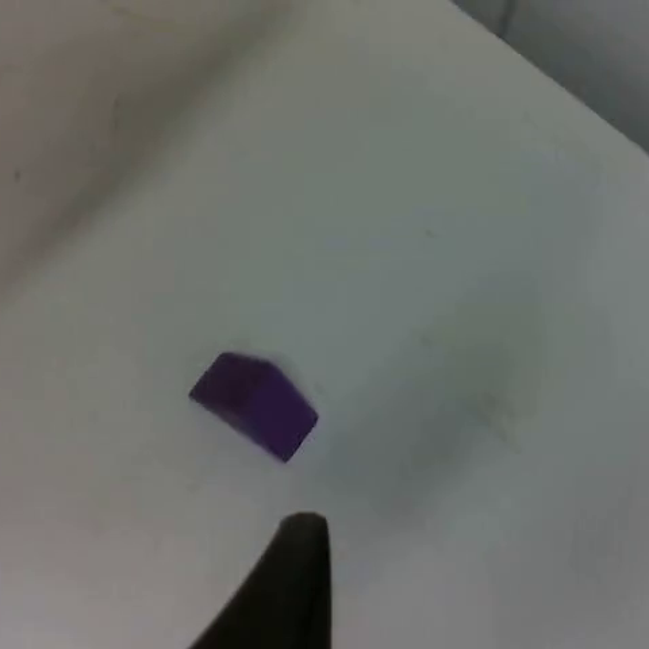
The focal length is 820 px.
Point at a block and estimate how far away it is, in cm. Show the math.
Position in the image: (254, 404)
Edge pixels: (210, 365), (308, 435)
Span in the image = sqrt((308 - 210)**2 + (435 - 365)**2) = 120 px
Actual span ~ 5.8 cm
Distance = focal length * actual span / span in the image = 820 * 5.8 / 120 = 39.6 cm
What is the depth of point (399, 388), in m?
0.415
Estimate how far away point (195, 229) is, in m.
0.428
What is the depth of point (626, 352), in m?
0.448
